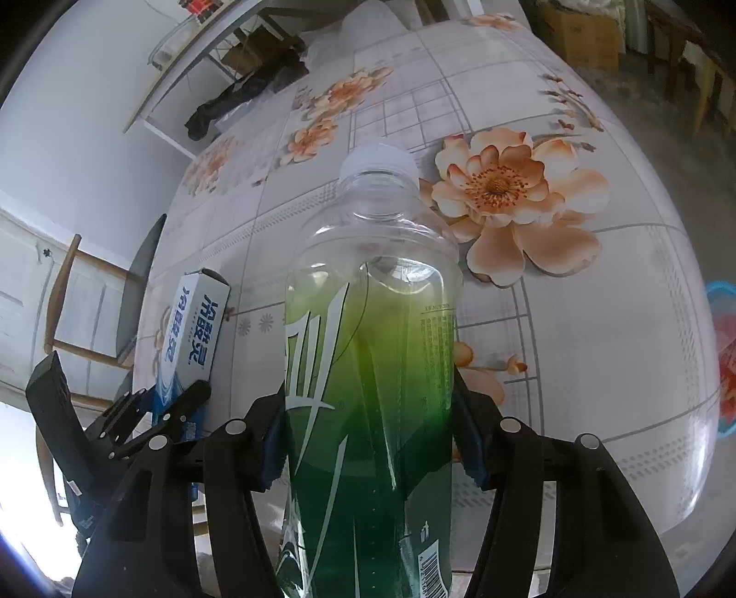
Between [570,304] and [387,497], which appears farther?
[570,304]

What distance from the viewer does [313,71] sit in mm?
329

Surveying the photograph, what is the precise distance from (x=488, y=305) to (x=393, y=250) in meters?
0.054

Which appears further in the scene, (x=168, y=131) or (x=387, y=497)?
(x=168, y=131)

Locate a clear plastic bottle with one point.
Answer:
(372, 331)

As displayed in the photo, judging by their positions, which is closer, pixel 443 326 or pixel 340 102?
pixel 443 326

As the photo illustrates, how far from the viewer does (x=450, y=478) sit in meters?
0.085

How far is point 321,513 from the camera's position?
0.072 m

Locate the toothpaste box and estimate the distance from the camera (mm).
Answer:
(193, 335), 181 mm

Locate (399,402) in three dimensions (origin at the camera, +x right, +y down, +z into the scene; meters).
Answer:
(0.007, 0.029, 0.081)

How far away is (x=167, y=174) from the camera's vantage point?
3.541 ft

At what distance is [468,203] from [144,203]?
156.1 centimetres

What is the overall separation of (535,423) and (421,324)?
0.063 m

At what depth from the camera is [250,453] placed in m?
0.068

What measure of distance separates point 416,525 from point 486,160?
175 mm

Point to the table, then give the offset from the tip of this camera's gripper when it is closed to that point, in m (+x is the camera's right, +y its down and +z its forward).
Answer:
(574,331), offset (0.079, -0.025, -0.035)

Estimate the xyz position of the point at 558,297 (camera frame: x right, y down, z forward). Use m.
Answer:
(0.077, -0.002, 0.101)

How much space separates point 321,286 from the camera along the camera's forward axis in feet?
0.287

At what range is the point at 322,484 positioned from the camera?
7.5 cm

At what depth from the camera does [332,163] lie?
7.88 inches
